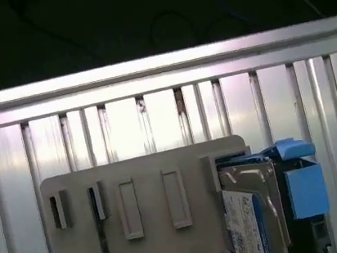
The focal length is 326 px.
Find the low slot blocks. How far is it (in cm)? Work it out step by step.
Pixel: (175, 200)
Edge pixels: (170, 171), (184, 228)
Apparent size = √((184 − 170)² + (228 − 171)²) = 59 px
Real size ≈ 5.5 cm
Depth = focal length × real size ÷ apparent size = 326 × 5.5 ÷ 59 = 30.4 cm
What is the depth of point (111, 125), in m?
0.329
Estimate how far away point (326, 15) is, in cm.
117.8
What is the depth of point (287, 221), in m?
0.174
